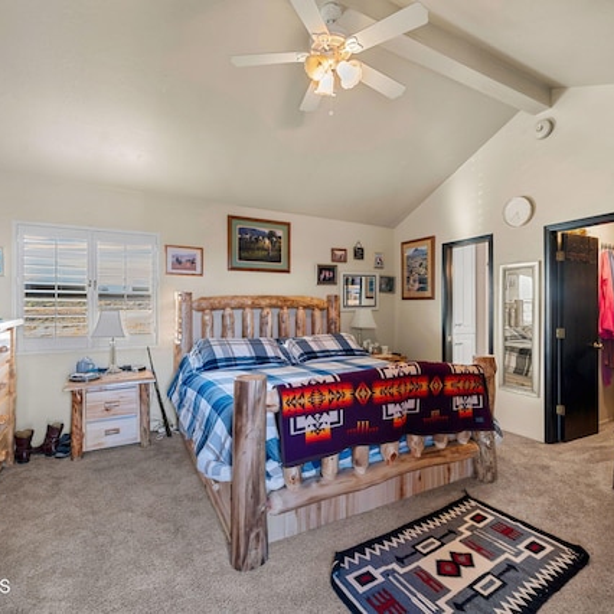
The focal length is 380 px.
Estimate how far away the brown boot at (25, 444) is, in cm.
315.0
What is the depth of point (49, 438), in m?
3.301
